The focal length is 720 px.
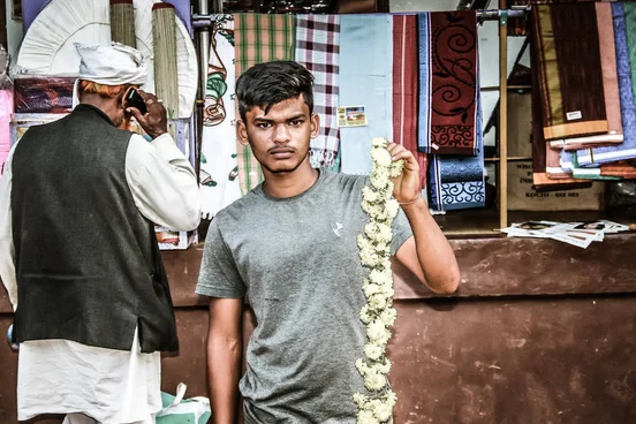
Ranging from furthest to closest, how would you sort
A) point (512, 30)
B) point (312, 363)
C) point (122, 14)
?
point (512, 30), point (122, 14), point (312, 363)

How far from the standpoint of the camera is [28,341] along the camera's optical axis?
2687mm

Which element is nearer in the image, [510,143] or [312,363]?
[312,363]

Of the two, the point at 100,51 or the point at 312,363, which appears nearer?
the point at 312,363

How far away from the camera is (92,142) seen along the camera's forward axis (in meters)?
2.55

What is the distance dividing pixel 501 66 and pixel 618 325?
4.95 ft

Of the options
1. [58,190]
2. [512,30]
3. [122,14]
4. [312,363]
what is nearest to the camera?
[312,363]

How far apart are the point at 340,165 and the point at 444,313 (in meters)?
0.98

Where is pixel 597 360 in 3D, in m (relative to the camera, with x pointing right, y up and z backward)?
(1.49, -0.79, -3.82)

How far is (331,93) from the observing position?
12.9ft

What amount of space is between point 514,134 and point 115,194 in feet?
13.1

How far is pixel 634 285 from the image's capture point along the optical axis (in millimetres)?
3745

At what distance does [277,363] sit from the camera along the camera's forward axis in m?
2.19

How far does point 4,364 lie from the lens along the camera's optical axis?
3833mm

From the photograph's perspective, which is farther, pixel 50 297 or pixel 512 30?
pixel 512 30

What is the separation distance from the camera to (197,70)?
12.5 feet

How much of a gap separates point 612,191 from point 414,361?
2.84m

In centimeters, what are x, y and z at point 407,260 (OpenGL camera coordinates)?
(29, -16, -230)

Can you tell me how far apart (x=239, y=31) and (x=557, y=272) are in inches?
83.2

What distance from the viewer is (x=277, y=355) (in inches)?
85.6

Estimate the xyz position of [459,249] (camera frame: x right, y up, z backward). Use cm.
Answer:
(73, -19, -372)

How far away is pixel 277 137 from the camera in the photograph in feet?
7.31

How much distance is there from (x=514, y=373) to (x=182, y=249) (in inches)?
73.6
